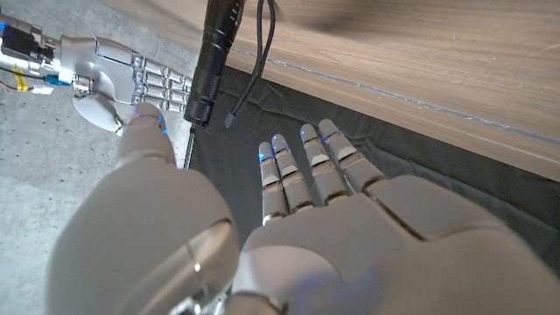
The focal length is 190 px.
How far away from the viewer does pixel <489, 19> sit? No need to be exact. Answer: 4in
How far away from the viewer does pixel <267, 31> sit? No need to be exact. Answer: 11in
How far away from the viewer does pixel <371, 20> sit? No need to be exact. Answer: 6in
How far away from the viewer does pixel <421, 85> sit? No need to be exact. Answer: 9in
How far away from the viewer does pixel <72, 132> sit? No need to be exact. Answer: 28in
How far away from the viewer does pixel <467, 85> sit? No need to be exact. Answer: 7in
